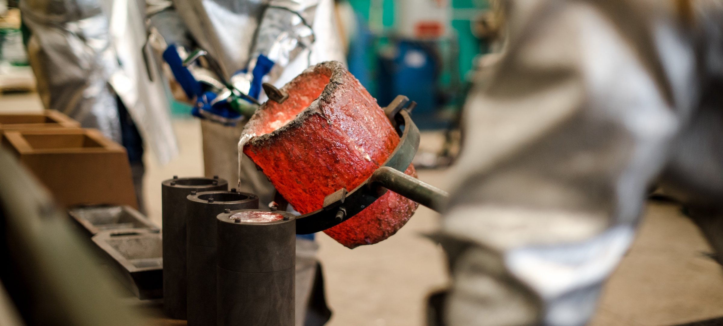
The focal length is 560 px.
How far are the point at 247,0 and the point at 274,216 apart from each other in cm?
103

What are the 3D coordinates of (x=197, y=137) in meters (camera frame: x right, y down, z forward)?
(-1.94, -0.30, 6.64)

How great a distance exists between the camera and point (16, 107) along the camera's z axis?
707 cm

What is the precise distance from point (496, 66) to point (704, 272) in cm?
305

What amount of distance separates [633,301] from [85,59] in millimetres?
2648

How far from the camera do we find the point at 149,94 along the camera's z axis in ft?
8.56

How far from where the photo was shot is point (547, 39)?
0.42 m

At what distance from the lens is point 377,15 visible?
763cm

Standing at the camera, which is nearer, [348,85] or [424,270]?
[348,85]

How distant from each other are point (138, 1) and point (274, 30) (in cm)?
151

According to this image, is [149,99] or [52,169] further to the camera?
[149,99]

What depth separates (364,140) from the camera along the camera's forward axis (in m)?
0.88

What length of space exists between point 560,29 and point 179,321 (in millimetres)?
829

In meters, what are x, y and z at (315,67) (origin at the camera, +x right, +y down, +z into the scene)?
(-0.08, -0.17, 1.02)

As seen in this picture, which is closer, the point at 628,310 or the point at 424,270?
the point at 628,310

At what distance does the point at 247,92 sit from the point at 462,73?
737 cm

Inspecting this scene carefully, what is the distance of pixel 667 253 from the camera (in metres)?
3.17

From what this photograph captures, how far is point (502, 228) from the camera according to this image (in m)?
0.41

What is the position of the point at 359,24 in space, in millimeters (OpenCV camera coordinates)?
(-16, -1378, 5598)

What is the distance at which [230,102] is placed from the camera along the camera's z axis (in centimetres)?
125

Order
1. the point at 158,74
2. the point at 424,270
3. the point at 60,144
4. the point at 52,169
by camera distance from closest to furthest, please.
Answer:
the point at 52,169, the point at 60,144, the point at 158,74, the point at 424,270

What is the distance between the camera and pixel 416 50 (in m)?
7.01

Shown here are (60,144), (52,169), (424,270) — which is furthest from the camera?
(424,270)
